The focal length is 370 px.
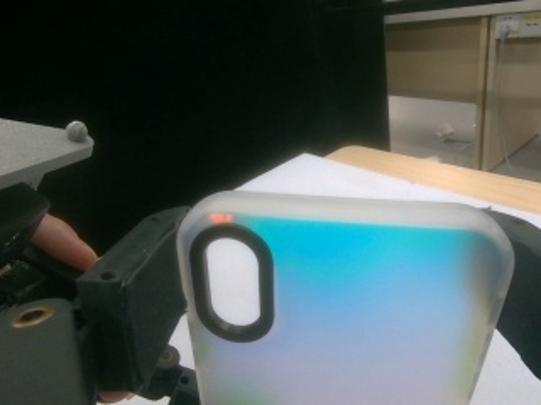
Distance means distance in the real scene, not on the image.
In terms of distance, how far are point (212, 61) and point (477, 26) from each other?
1029 millimetres

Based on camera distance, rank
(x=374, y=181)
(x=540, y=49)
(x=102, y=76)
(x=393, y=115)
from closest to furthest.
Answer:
(x=374, y=181) → (x=102, y=76) → (x=540, y=49) → (x=393, y=115)

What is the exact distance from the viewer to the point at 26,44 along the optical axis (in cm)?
91.8

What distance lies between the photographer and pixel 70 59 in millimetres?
981

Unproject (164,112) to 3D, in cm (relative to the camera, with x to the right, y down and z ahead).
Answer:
(-32.7, -28.2, 116.9)

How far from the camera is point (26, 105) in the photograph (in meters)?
0.94

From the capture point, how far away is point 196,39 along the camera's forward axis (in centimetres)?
119.8

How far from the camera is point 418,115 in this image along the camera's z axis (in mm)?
2462

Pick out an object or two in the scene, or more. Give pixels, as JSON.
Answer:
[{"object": "phone case", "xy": [342, 311]}]

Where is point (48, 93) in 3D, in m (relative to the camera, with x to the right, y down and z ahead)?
(-0.557, -0.275, 0.960)

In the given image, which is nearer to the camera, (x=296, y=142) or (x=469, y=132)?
(x=296, y=142)

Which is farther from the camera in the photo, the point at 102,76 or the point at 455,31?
the point at 455,31

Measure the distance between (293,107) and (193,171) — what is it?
1.644 feet

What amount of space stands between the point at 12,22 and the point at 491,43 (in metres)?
1.54

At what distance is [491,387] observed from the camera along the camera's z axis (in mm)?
204

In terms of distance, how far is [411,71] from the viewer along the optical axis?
5.547 ft

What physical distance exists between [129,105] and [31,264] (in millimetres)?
1056

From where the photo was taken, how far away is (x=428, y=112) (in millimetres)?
2453
